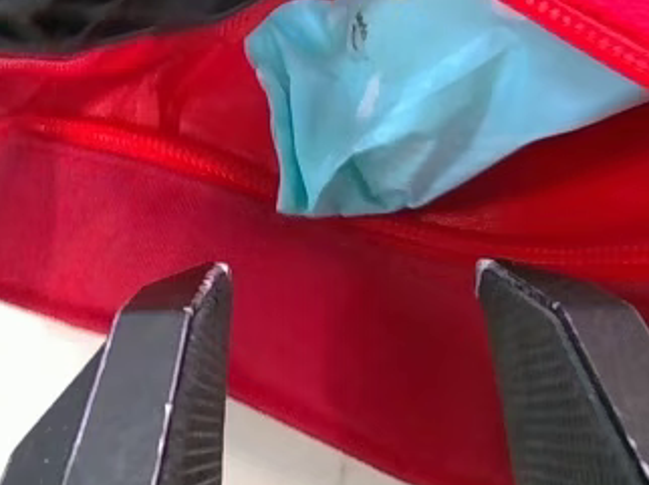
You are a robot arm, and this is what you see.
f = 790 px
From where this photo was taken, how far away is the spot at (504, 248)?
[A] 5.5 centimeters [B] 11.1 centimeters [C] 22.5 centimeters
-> B
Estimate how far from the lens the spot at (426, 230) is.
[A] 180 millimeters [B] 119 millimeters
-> B
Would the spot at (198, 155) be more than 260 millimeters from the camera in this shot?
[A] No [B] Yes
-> A
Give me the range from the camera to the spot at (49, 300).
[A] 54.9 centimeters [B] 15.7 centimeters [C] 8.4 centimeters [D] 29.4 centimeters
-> B
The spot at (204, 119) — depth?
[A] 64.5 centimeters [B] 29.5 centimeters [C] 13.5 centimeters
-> C
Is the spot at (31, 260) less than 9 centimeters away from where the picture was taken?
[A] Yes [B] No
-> B
